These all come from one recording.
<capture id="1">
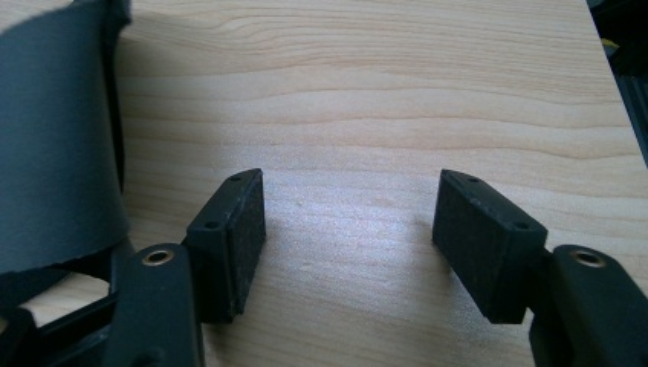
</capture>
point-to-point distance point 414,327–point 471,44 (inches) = 5.1
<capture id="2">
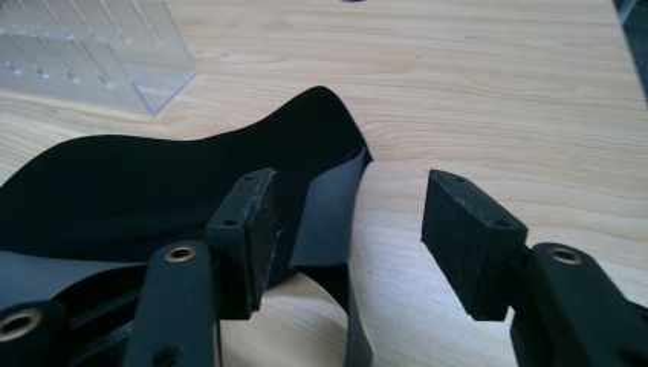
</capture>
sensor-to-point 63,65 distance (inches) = 10.4
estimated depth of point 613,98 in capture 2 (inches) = 8.9
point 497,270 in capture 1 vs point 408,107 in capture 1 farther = point 408,107 in capture 1
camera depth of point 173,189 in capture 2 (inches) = 8.6
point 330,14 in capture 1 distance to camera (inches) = 6.4
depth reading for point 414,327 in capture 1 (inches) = 3.7
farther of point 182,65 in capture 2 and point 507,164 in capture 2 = point 182,65 in capture 2
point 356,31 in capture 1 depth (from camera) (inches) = 6.2
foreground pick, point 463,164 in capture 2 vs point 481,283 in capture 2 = point 481,283 in capture 2
